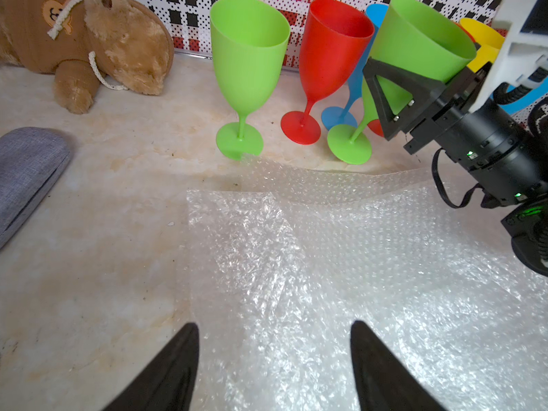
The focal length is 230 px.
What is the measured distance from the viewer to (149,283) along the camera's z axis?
0.257 meters

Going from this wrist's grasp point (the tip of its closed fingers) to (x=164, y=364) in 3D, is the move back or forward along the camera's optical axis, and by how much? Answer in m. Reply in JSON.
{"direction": "back", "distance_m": 0.025}

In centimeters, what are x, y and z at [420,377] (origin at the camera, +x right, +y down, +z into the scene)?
(14.7, 16.1, 23.3)

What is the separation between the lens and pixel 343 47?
10.49 inches

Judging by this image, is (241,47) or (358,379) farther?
(241,47)

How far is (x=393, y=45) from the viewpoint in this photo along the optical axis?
0.743 ft

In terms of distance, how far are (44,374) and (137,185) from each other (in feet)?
0.639

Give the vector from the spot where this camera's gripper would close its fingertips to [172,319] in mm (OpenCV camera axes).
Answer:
(-108, 64, 151)

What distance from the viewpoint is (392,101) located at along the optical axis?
26.1 centimetres

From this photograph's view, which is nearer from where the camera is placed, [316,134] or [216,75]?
[216,75]

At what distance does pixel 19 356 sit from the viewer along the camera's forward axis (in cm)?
20.9

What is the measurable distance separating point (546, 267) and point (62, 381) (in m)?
0.450

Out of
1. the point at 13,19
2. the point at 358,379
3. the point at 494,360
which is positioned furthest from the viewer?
the point at 13,19

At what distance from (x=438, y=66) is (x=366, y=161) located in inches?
6.77

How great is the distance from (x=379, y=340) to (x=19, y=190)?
34.7 cm

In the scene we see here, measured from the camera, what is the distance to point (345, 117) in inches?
17.64

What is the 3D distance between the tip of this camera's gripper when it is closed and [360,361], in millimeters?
34

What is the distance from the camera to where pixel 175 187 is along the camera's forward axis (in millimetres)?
315

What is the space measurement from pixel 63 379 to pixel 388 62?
42.2 centimetres

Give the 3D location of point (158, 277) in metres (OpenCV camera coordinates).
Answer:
(-0.131, 0.076, 0.262)

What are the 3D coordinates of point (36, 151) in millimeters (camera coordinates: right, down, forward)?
(-270, -58, 261)

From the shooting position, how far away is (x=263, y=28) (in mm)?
261

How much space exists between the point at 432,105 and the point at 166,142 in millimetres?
335

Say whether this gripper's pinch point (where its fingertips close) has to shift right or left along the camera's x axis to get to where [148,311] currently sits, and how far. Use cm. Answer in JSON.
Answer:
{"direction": "left", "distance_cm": 13.3}

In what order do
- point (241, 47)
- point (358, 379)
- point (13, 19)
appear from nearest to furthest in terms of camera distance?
1. point (358, 379)
2. point (241, 47)
3. point (13, 19)

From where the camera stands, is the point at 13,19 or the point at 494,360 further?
the point at 13,19

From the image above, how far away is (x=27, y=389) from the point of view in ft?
0.660
